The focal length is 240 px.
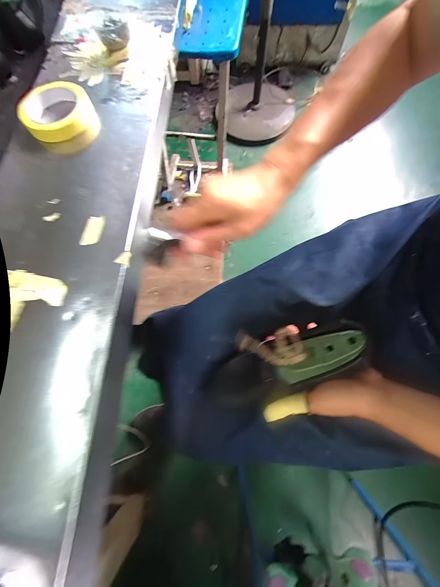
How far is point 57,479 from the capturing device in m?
0.240

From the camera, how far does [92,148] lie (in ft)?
1.227

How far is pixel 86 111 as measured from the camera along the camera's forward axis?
0.379 meters

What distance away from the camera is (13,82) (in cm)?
51.0

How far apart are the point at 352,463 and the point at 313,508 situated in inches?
26.21

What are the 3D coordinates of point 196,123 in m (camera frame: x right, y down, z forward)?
(-0.135, -0.982, 1.412)

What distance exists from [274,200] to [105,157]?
0.269 meters

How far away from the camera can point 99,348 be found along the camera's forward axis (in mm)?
279

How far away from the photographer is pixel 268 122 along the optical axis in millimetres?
1281

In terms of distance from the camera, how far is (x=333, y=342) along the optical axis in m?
0.288

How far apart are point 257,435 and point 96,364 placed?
253mm

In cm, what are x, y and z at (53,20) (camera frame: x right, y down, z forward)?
(-36.1, -59.3, 52.9)

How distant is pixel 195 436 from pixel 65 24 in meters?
0.852

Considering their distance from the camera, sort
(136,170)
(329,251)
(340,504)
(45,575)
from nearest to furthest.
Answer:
(45,575) → (136,170) → (329,251) → (340,504)

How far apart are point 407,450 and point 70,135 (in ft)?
2.188

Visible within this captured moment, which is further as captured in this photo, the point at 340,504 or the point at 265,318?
the point at 340,504

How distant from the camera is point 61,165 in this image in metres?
0.366

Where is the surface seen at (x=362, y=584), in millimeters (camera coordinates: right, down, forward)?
(275, 562, 471)

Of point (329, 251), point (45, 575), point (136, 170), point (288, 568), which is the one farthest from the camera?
point (288, 568)

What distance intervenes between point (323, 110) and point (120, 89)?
34.5 centimetres

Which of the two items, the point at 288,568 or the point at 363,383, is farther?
the point at 288,568

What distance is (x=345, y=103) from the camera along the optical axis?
0.286 metres

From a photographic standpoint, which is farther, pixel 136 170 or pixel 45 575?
pixel 136 170
